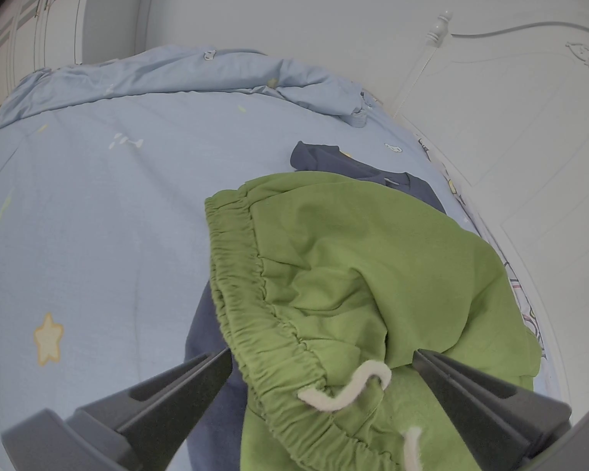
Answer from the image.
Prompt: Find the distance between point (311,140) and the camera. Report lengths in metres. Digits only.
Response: 0.329

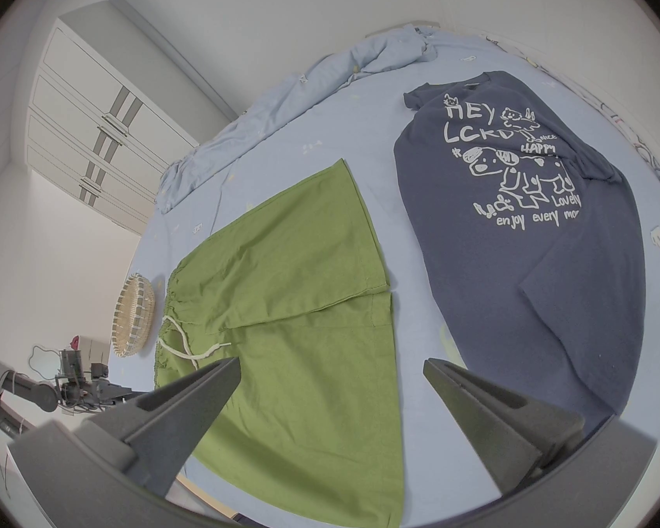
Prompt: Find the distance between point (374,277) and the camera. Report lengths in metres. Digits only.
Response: 0.223

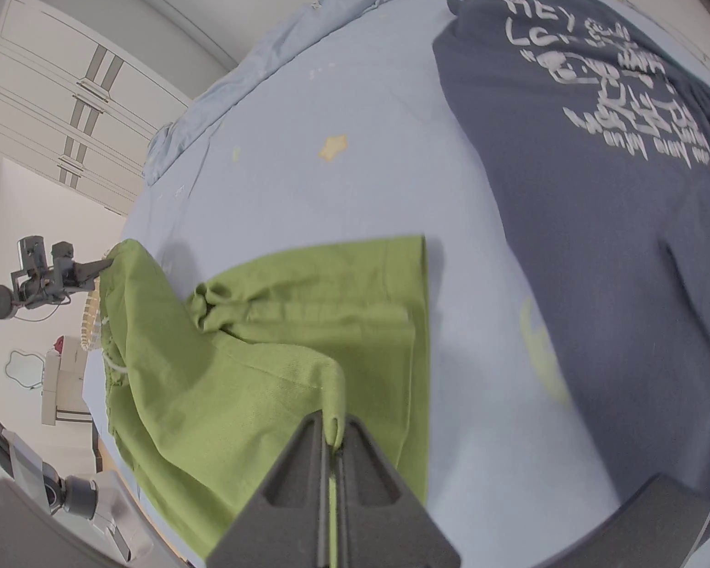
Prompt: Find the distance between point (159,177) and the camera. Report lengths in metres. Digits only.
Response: 0.702

